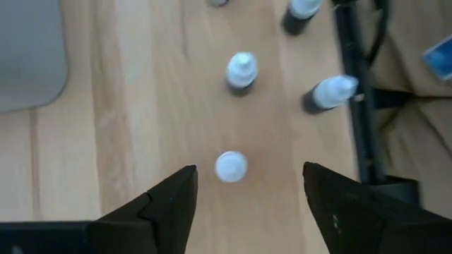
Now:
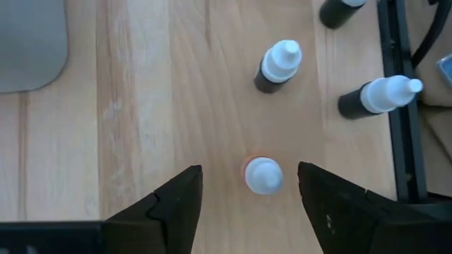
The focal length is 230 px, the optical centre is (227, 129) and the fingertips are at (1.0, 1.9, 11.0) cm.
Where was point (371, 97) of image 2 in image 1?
[320, 95]
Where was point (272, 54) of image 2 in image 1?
[230, 66]
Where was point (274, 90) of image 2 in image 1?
[244, 93]
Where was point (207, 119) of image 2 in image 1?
[188, 122]
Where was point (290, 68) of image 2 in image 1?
[247, 75]
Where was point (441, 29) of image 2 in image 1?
[386, 32]
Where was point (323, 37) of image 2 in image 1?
[286, 44]
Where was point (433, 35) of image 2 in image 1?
[381, 37]
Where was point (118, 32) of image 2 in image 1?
[109, 53]
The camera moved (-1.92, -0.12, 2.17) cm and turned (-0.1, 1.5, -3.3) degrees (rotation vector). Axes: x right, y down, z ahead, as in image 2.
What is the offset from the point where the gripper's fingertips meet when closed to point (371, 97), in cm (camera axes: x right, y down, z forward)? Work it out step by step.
Match in image 1: (320, 95)
Lens distortion: small
Without the rotation = (320, 95) rotated by (0.1, -1.5, 3.3) degrees = (315, 100)
Shift in x = 315 - 371 = -56 px
Pixels from centre = 315 - 227 = 88 px
Depth = (focal length * move right - pixels from centre * move ahead) / shift = (230 * (-1.92) - 88 * 2.17) / (-56) = (-441.6 - 190.96) / (-56) = -632.56 / (-56) = 11.3 cm
Right of the camera = (x - centre x) * depth / focal length = (371 - 227) * 11.3 / 230 = 7.1 cm
Down from the camera = (y - centre y) * depth / focal length = (97 - 129) * 11.3 / 230 = -1.6 cm
Offset = (right, down, depth) - fingertips = (7.1, -1.6, 11.3) - (1.0, 1.9, 11.0) = (6.1, -3.5, 0.3) cm
Between the fingers? no
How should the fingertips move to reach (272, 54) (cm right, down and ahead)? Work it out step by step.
Match in image 1: (230, 66)
Lens distortion: small
Without the rotation = (230, 66) rotated by (0.1, -1.5, 3.3) degrees = (228, 66)
Shift in x = 228 - 272 = -44 px
Pixels from centre = 228 - 227 = 1 px
Depth = (focal length * move right - pixels from centre * move ahead) / shift = (230 * (-1.92) - 1 * 2.17) / (-44) = (-441.6 - 2.17) / (-44) = -443.77 / (-44) = 10.1 cm
Right of the camera = (x - centre x) * depth / focal length = (272 - 227) * 10.1 / 230 = 2.0 cm
Down from the camera = (y - centre y) * depth / focal length = (54 - 129) * 10.1 / 230 = -3.3 cm
Offset = (right, down, depth) - fingertips = (2.0, -3.3, 10.1) - (1.0, 1.9, 11.0) = (1.0, -5.2, -0.9) cm
Between the fingers? no
